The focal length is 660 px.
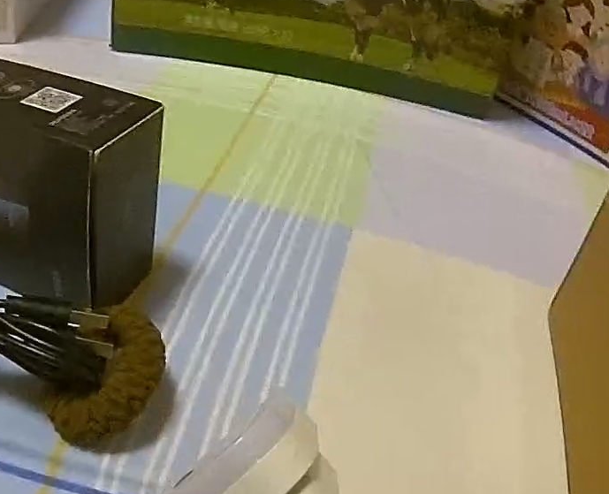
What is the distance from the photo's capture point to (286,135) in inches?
15.48

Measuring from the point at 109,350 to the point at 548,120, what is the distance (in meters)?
0.417

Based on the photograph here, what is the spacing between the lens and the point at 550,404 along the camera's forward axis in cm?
26.7

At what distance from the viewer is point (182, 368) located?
23.8cm

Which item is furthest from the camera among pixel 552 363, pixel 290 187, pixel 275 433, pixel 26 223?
pixel 290 187

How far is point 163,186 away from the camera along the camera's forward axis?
0.327 metres

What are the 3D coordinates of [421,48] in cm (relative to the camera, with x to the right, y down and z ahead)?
(8.4, -14.1, 44.8)

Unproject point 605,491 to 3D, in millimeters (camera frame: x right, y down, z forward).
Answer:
(107, 77, 201)

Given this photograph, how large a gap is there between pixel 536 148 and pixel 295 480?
0.412 meters

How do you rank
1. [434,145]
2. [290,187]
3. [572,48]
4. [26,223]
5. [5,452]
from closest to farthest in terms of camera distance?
[5,452]
[26,223]
[290,187]
[434,145]
[572,48]

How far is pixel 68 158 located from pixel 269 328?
0.349 ft

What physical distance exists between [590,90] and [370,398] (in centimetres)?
34.6

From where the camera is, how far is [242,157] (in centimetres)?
36.4

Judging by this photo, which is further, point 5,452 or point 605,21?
point 605,21

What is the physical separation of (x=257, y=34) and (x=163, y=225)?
0.664 ft

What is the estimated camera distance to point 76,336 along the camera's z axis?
0.195 metres

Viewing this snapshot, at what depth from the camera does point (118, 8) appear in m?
0.432

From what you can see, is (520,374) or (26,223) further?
(520,374)

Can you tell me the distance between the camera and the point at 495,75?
1.503 feet

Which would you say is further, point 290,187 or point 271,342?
point 290,187

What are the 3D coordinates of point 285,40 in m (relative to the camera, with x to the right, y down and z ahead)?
(-0.009, -0.145, 0.447)

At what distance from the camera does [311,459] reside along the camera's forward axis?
0.377ft

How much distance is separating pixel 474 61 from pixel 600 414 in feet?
0.971
